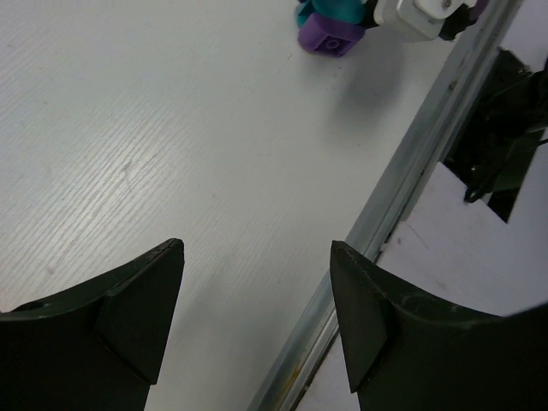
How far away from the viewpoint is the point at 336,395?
1.039 feet

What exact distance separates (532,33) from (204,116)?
486 mm

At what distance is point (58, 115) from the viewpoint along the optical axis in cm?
28.0

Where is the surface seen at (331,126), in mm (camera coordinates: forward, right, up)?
(358, 68, 88)

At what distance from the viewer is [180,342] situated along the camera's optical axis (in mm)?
286

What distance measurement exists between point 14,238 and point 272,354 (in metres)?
0.236

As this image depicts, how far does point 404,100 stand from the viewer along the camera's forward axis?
0.392 m

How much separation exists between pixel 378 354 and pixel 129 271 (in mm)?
75

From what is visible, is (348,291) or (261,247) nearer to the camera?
(348,291)

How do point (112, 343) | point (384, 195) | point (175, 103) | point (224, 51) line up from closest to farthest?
point (112, 343) < point (175, 103) < point (224, 51) < point (384, 195)

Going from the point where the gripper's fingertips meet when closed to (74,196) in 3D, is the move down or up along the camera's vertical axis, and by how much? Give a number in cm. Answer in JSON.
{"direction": "up", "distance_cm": 2.7}

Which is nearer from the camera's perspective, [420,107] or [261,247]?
[261,247]

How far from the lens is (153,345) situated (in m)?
0.113

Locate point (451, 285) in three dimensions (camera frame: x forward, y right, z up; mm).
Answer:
(373, 206, -86)

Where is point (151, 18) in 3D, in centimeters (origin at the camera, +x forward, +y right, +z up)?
(31.5, -10.9, 18.0)

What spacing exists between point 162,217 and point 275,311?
0.135 metres

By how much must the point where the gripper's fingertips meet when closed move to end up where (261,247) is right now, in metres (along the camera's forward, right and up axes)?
(0.169, 0.000, -0.020)

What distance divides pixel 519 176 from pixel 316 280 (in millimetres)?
317

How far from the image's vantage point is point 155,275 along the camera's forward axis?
0.114 metres

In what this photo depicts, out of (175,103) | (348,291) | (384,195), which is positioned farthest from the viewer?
(384,195)

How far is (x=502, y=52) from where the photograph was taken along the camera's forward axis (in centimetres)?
44.6

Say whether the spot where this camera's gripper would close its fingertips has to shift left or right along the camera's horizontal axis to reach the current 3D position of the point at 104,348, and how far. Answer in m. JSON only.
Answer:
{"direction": "left", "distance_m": 0.034}

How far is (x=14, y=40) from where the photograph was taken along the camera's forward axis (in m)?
0.277

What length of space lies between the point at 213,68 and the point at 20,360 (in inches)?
12.45

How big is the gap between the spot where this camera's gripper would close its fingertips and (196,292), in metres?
0.166

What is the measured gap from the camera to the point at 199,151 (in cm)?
31.2

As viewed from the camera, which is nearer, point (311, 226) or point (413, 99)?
point (311, 226)
